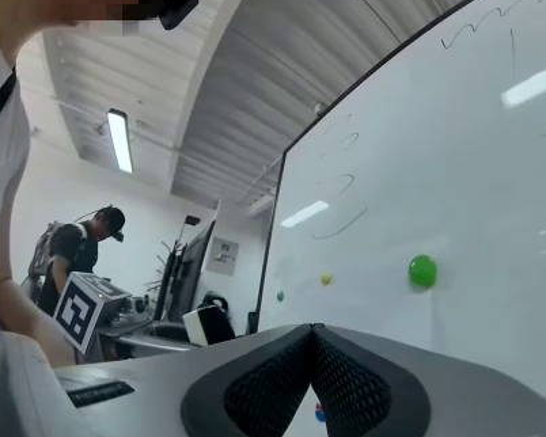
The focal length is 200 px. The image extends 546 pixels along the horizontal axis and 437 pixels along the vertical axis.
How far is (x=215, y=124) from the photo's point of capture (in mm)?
2134

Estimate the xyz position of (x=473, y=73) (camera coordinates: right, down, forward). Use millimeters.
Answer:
(247, -194, 151)

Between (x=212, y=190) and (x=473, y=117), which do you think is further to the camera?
(x=212, y=190)

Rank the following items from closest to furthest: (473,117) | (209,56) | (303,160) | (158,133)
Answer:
1. (473,117)
2. (303,160)
3. (209,56)
4. (158,133)

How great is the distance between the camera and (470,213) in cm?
14.2

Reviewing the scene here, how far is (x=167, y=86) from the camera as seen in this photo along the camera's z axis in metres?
1.685

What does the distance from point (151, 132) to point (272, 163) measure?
151.6 cm

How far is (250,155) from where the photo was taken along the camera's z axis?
2.518 m

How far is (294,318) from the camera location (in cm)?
36.4

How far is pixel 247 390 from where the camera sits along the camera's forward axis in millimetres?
64

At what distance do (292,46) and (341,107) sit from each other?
1.371m

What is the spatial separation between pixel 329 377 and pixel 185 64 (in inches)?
83.91

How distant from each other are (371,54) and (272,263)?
5.602 ft

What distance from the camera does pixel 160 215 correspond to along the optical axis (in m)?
2.958

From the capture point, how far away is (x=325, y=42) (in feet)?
4.011

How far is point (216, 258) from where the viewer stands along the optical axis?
316.5 cm

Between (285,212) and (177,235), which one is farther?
(177,235)

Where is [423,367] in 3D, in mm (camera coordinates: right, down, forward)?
(55, 58, 54)

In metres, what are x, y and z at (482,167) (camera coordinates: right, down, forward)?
(0.207, -0.054, 0.136)

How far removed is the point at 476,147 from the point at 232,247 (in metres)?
3.366

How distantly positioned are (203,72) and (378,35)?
4.330ft

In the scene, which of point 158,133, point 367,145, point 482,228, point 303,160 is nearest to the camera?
point 482,228

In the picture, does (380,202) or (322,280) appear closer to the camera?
(380,202)
